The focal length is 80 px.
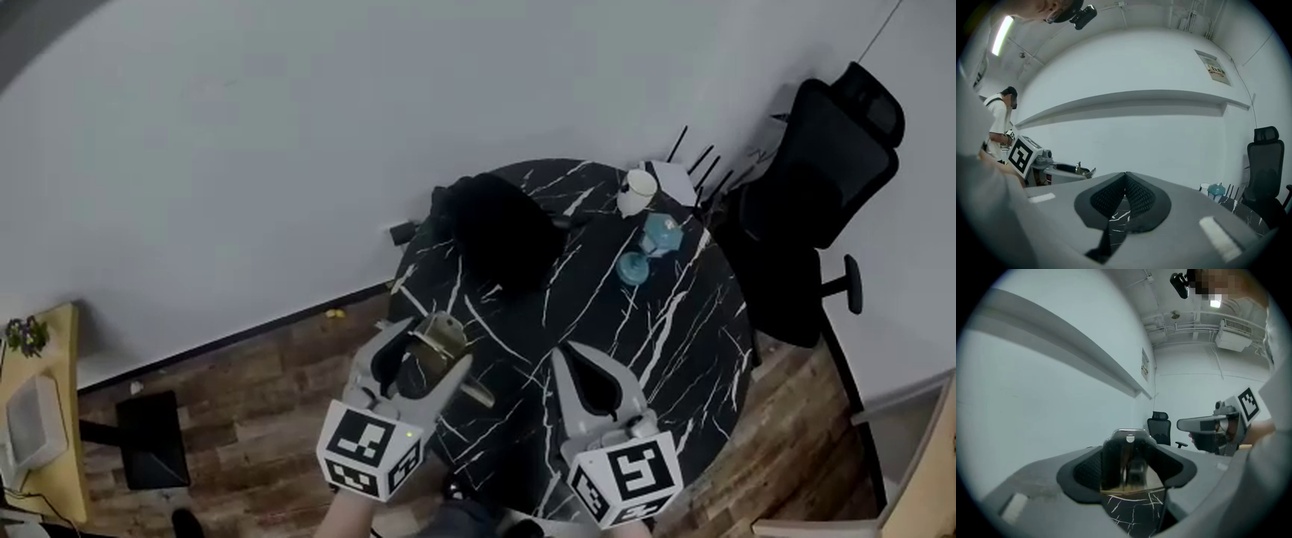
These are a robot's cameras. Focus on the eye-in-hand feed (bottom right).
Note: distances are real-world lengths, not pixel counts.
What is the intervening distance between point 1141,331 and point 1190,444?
256.3 cm

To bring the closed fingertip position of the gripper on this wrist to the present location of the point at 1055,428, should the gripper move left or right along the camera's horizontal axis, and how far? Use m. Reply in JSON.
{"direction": "left", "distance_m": 0.444}

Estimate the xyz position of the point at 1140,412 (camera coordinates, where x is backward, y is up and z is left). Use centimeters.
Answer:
(-133.5, -13.1, -25.3)

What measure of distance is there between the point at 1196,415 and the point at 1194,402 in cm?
31.0

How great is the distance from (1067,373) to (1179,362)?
2.282 meters

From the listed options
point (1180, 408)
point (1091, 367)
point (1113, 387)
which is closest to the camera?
point (1091, 367)

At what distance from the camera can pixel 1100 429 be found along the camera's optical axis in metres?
0.720

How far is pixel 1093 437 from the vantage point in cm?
65.3

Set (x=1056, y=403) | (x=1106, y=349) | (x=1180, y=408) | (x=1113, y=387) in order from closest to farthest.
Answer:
(x=1056, y=403) → (x=1106, y=349) → (x=1113, y=387) → (x=1180, y=408)

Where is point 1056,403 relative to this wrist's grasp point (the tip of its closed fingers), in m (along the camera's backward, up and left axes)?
(-0.283, 0.065, 0.434)

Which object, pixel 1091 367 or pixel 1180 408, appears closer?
pixel 1091 367

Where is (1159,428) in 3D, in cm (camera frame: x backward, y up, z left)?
(-140.8, -43.4, -63.9)

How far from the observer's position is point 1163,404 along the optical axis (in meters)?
1.766

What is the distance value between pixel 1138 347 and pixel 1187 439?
81.62 inches

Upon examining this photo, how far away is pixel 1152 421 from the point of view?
56.00 inches

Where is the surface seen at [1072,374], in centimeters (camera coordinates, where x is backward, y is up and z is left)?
(-46.9, 21.3, 37.0)

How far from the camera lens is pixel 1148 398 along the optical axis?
173.2 centimetres

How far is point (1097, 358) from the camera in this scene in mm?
597

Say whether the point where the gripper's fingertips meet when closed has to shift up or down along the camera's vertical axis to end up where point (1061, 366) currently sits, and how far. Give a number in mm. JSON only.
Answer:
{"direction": "up", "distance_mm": 301}

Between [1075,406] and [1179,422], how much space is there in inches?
23.34

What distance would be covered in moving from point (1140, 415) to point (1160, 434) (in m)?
0.534

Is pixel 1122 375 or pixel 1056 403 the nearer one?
pixel 1056 403

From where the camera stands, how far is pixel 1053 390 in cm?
37.6

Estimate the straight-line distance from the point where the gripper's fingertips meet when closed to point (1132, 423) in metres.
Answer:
1.232

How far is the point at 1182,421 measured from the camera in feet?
0.496

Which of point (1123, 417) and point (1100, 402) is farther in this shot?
point (1123, 417)

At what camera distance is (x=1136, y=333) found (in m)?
0.995
